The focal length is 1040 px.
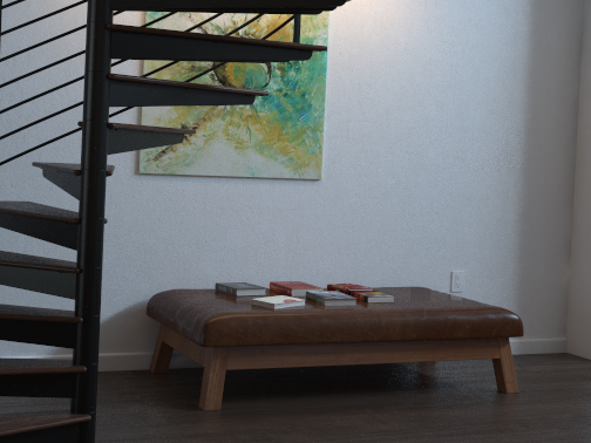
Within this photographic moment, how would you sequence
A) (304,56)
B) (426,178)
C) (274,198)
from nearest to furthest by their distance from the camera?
(304,56), (274,198), (426,178)

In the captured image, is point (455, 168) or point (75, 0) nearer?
point (75, 0)

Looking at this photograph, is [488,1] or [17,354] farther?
[488,1]

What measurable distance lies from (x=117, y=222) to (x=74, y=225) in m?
1.53

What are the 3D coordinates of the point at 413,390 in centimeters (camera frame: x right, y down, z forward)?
(61, 88, 551)

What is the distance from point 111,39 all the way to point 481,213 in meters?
3.25

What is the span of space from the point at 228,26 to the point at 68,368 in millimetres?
2453

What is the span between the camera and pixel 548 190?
264 inches

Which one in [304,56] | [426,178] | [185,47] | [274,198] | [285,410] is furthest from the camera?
[426,178]

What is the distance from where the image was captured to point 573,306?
22.3ft

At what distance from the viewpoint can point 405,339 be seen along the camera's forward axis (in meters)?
5.26

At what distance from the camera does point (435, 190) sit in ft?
20.8

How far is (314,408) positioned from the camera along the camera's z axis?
16.5 feet

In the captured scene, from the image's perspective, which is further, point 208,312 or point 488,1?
point 488,1

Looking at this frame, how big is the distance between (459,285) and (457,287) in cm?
2

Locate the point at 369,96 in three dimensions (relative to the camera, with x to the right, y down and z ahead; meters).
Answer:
(0.44, -0.73, 6.10)

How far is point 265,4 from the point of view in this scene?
3.98 m

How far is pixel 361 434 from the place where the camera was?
4.61 metres

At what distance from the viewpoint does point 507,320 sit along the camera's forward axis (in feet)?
18.1

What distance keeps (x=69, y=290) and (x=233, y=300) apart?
1.42 meters

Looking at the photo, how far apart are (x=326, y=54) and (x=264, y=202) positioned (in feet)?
3.03

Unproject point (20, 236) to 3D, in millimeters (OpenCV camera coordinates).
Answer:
(-1418, 76, 5309)

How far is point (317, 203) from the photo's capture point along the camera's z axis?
6018mm
